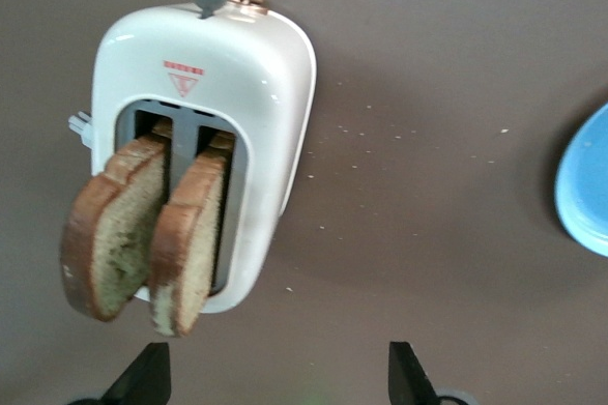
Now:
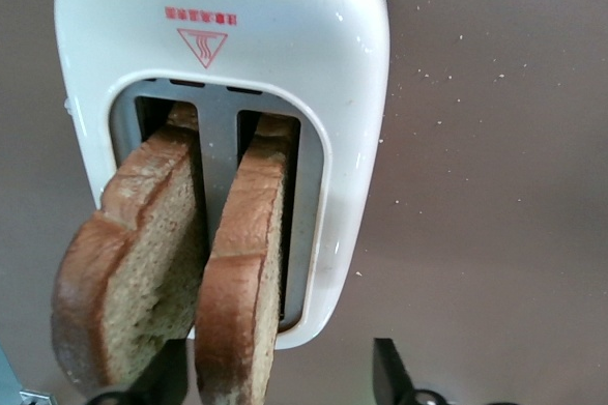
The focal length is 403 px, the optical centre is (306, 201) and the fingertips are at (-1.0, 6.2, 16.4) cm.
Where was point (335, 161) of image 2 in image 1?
[255, 163]
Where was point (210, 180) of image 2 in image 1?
[175, 171]
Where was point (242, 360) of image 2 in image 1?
[177, 261]
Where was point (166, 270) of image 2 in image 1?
[136, 224]
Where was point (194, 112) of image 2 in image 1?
[170, 126]
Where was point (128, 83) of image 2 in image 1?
[133, 100]
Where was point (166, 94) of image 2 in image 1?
[155, 110]
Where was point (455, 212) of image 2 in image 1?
[366, 241]
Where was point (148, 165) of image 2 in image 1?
[137, 151]
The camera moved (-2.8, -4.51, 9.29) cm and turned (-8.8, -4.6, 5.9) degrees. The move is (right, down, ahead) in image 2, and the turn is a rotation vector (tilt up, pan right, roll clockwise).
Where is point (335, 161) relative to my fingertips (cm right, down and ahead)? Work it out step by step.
In image 1: (255, 163)
Lens distortion: small
With the camera's turn undone = (255, 163) rotated by (8.8, 4.6, -5.9) degrees = (280, 104)
Shift in y = 104 - 161 = -57 px
Pixels from centre = 104 - 201 = -97 px
Depth = (focal length * move down - pixels from centre * move ahead) / shift = (403 * (-4.51) - (-97) * 9.29) / (-57) = (-1817.53 - (-901.13)) / (-57) = -916.4 / (-57) = 16.1 cm
Right of the camera = (x - centre x) * depth / focal length = (335 - 306) * 16.1 / 403 = 1.2 cm
Down from the camera = (y - centre y) * depth / focal length = (161 - 201) * 16.1 / 403 = -1.6 cm
From the fingertips = (right, down, depth) - fingertips = (1.2, -1.6, 16.1) - (-1.0, 6.2, 16.4) = (2.2, -7.8, -0.3) cm
Between the fingers? no
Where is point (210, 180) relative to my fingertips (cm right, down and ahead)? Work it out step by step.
In image 1: (175, 171)
Lens distortion: small
With the camera's turn undone = (175, 171) rotated by (8.8, 4.6, -5.9) degrees = (202, 121)
Shift in y = 121 - 180 = -59 px
Pixels from centre = 121 - 201 = -80 px
Depth = (focal length * move down - pixels from centre * move ahead) / shift = (403 * (-4.51) - (-80) * 9.29) / (-59) = (-1817.53 - (-743.2)) / (-59) = -1074.33 / (-59) = 18.2 cm
Right of the camera = (x - centre x) * depth / focal length = (210 - 306) * 18.2 / 403 = -4.3 cm
Down from the camera = (y - centre y) * depth / focal length = (180 - 201) * 18.2 / 403 = -0.9 cm
From the fingertips = (right, down, depth) - fingertips = (-4.3, -0.9, 18.2) - (-1.0, 6.2, 16.4) = (-3.3, -7.1, 1.8) cm
Between the fingers? no
